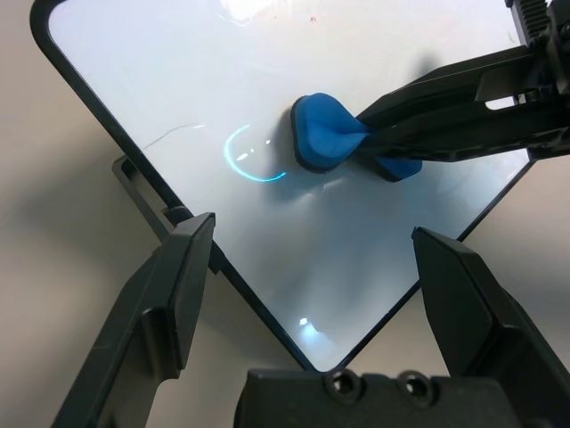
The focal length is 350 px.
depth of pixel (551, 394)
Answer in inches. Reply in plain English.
From where the picture was taken, pixel (551, 394) is about 2.7 inches away.
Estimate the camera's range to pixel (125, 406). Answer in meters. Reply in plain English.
The depth of pixel (125, 406) is 0.067 meters.
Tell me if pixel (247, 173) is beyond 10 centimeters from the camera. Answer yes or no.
yes
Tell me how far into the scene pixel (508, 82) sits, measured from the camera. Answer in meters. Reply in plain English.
From the lens, pixel (508, 82) is about 0.140 meters away.
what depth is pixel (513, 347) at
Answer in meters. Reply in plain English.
Pixel (513, 347) appears at a camera distance of 0.078 meters.
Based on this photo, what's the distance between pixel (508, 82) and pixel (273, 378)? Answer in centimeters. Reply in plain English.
A straight line from pixel (508, 82) to pixel (273, 378) would be 14.7 centimeters long.
